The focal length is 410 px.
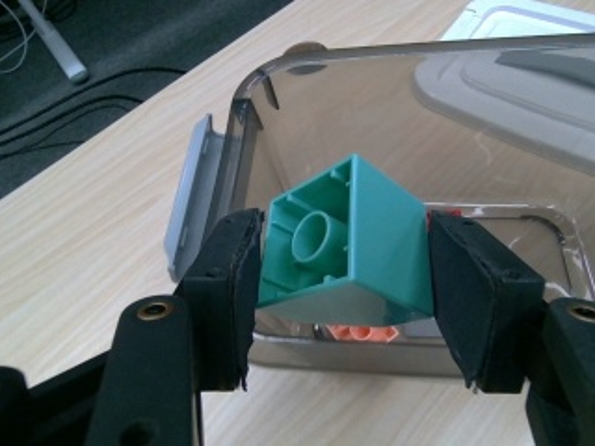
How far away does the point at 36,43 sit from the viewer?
5.361 feet

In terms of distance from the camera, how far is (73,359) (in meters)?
0.29

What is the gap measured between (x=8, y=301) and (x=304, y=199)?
1.039 ft

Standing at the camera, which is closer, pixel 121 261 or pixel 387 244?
pixel 387 244

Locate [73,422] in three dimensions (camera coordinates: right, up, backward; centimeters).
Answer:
(-3.5, -3.1, -6.4)

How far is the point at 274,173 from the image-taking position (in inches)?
9.67

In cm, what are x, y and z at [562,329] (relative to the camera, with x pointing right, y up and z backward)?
(4.2, -1.7, -6.3)

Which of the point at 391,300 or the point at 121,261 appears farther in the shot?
the point at 121,261

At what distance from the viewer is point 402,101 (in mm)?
234

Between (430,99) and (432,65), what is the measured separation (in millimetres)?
24

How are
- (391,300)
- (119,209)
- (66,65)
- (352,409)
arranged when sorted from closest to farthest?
(391,300) < (352,409) < (119,209) < (66,65)

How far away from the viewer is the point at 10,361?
295mm

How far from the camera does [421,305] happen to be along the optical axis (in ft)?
0.31

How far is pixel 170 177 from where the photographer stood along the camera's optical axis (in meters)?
0.36

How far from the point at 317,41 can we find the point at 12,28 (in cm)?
185.3

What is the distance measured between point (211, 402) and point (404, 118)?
0.711 ft

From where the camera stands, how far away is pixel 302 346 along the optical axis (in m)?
0.14
